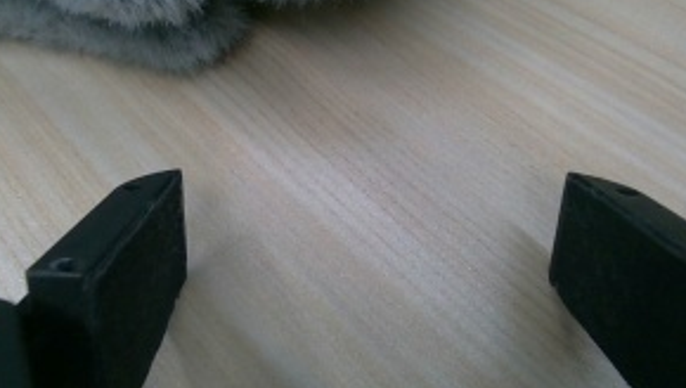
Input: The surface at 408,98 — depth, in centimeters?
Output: 12.6 cm.
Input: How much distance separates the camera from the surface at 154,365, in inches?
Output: 3.8 in.
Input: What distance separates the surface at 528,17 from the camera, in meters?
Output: 0.140 m.
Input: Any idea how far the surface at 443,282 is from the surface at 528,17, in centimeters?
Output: 8.0 cm.
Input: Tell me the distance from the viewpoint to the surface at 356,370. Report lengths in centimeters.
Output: 9.8 cm.
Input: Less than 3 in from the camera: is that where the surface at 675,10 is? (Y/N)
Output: N.
